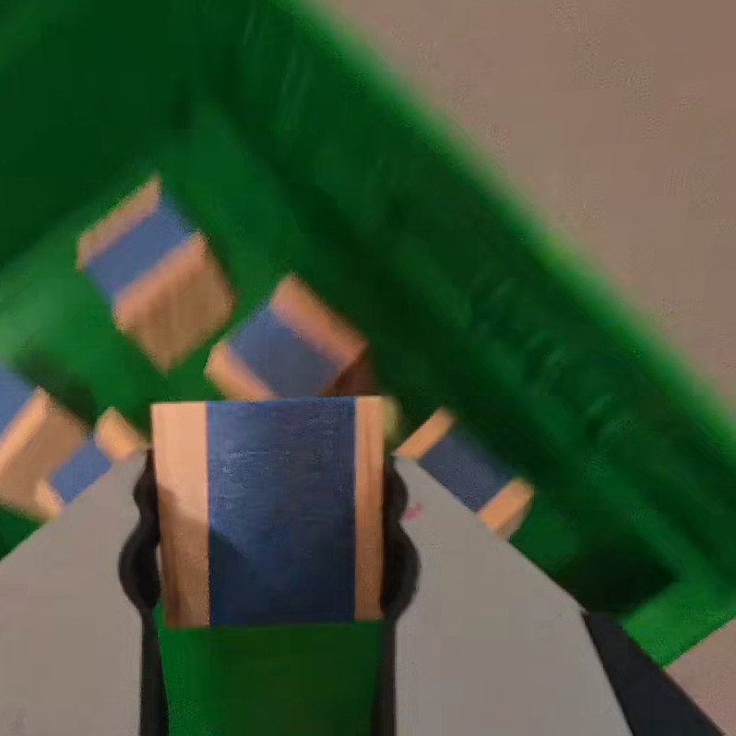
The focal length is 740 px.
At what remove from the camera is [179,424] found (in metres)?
0.121

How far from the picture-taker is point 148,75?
31.8 centimetres

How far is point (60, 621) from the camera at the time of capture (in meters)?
0.082

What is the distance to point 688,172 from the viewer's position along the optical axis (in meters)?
0.308

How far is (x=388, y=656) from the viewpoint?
0.277 feet

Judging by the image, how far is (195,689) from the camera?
245mm

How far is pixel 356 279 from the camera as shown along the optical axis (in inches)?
11.82

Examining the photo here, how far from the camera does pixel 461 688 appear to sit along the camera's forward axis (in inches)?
3.09
